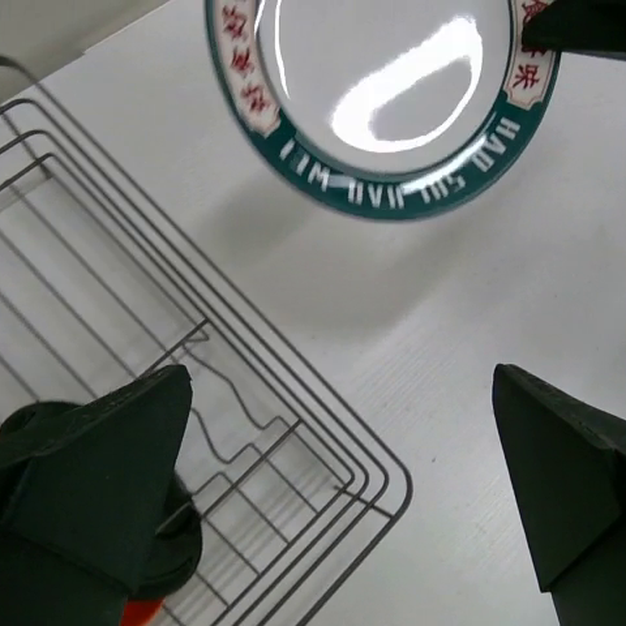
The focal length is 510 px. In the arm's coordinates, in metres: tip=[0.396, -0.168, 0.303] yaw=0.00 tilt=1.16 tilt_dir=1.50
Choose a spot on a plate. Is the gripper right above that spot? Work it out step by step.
Plate: at (395, 107)
Going straight down, the gripper lands at: (298, 429)
Error right in the picture ≈ 0.045 m
Error up in the picture ≈ 0.174 m
Picture right, in the arm's axes = (cos(yaw), sin(yaw)) = (cos(0.00), sin(0.00)) = (1.000, 0.000)
Picture up, in the arm's axes = (-sin(yaw), cos(yaw)) = (0.000, 1.000)
Move = error right × picture right + error up × picture up = 0.045 × (1.000, 0.000) + 0.174 × (0.000, 1.000) = (0.045, 0.174) m
Goal = tip + move = (0.396, -0.168) + (0.045, 0.174) = (0.441, 0.006) m
Length of the move = √(0.045² + 0.174²) = 0.180 m
Lined up (within 0.02 m)? 0.180 ≥ 0.02, so no
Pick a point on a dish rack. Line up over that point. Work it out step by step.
Dish rack: at (73, 287)
Going straight down, the gripper lands at: (298, 429)
Error right in the picture ≈ -0.186 m
Error up in the picture ≈ 0.112 m
Picture right, in the arm's axes = (cos(yaw), sin(yaw)) = (cos(0.00), sin(0.00)) = (1.000, 0.000)
Picture up, in the arm's axes = (-sin(yaw), cos(yaw)) = (0.000, 1.000)
Move = error right × picture right + error up × picture up = -0.186 × (1.000, 0.000) + 0.112 × (0.000, 1.000) = (-0.186, 0.112) m
Goal = tip + move = (0.396, -0.168) + (-0.186, 0.112) = (0.210, -0.056) m
Length of the move = √((-0.186)² + 0.112²) = 0.217 m
Lined up before moving (within 0.02 m)? 0.217 ≥ 0.02, so no
